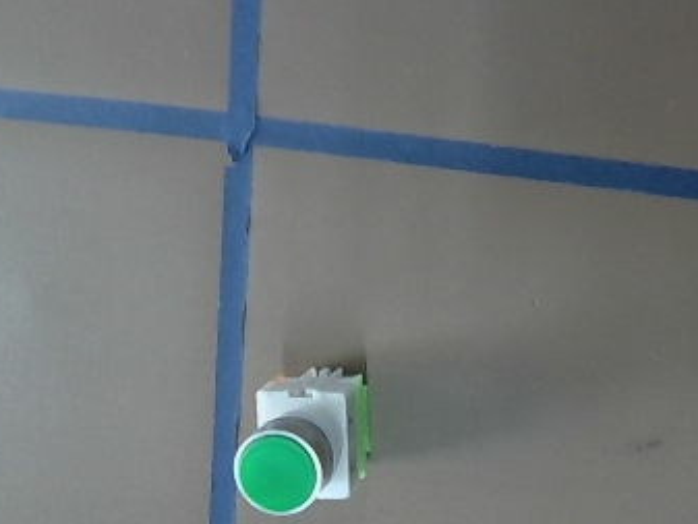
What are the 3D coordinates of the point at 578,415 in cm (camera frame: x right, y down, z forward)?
(8.0, 5.4, 32.6)

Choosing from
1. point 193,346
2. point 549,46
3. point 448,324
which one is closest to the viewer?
point 549,46

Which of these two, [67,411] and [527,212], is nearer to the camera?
[527,212]

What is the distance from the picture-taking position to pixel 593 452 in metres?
0.327

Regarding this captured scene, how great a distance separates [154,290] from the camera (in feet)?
1.173

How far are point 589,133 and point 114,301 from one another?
179mm

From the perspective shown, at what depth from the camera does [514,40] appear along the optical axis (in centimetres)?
31.5

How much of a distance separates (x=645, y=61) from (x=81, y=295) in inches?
8.46

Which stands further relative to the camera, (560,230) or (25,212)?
(25,212)

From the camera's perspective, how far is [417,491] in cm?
34.4

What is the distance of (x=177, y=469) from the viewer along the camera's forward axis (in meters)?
0.365

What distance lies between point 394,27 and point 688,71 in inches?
3.82

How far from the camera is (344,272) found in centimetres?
34.0

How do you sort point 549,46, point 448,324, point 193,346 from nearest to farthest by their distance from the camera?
point 549,46 → point 448,324 → point 193,346

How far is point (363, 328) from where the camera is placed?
34.1 centimetres

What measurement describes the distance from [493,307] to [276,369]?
0.082 metres

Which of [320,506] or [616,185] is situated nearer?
[616,185]

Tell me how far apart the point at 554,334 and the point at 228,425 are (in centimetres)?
12.4

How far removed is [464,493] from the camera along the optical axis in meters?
0.340

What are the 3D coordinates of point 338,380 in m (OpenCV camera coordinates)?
(-0.003, 0.040, 0.327)

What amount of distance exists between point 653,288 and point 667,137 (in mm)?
50

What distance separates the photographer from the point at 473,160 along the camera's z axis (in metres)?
0.324

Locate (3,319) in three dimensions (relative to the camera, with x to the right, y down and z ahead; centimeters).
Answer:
(-12.7, 2.2, 37.3)
